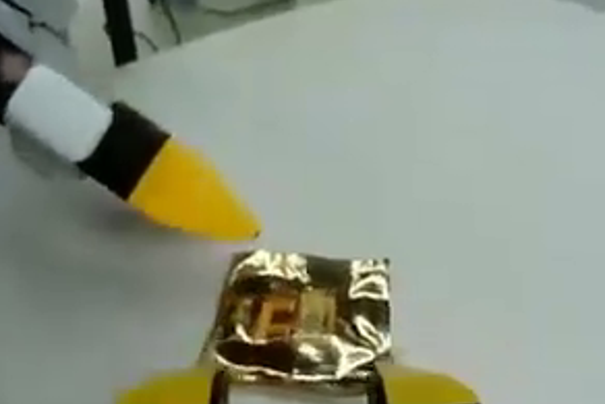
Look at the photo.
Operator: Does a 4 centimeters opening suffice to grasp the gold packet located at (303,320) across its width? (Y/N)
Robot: N
